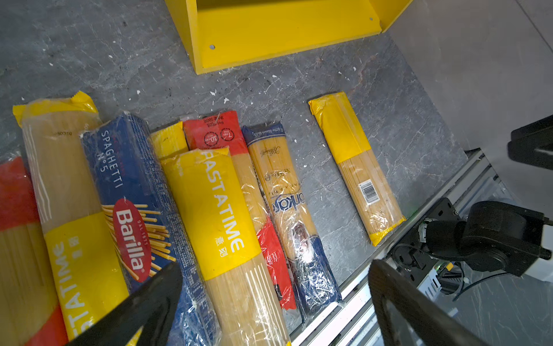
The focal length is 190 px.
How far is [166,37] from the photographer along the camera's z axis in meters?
0.340

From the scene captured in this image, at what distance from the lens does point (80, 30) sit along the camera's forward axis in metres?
0.302

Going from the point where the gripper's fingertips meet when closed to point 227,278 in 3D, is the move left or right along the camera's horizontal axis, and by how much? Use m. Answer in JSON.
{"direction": "left", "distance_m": 0.057}

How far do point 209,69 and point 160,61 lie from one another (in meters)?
0.080

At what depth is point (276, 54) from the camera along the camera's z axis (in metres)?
0.394

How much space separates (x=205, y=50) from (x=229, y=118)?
0.136 metres

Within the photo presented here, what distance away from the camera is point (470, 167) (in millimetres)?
488

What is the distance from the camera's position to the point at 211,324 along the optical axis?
0.205 m

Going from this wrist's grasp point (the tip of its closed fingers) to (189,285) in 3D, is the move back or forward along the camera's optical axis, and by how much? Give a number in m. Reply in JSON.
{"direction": "forward", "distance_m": 0.106}

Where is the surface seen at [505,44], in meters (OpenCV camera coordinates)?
(0.493, -0.238, 0.414)

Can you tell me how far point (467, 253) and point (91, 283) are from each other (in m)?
0.497

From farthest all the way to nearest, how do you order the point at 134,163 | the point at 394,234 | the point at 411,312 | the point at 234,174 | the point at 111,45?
the point at 394,234 → the point at 111,45 → the point at 234,174 → the point at 134,163 → the point at 411,312

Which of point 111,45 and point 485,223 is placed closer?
point 485,223

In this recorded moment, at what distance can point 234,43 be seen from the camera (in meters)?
0.364

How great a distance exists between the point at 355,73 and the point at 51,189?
0.547 meters

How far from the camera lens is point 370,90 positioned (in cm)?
45.5

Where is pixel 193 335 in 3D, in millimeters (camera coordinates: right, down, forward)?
(-80, 154, 186)

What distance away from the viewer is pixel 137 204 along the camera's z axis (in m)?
0.210

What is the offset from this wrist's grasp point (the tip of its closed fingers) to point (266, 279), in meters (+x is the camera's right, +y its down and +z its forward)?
(-0.011, 0.083, 0.146)

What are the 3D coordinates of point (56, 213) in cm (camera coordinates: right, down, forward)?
(-24.3, 5.1, 21.4)

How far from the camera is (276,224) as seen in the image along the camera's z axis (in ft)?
0.955

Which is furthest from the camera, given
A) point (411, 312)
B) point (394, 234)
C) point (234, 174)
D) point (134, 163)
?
point (394, 234)

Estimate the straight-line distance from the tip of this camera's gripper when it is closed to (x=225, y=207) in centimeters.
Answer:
16.3

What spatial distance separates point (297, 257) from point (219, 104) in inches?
10.41

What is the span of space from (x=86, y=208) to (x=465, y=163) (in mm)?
743

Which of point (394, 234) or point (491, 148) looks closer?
point (394, 234)

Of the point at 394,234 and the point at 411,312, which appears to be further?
the point at 394,234
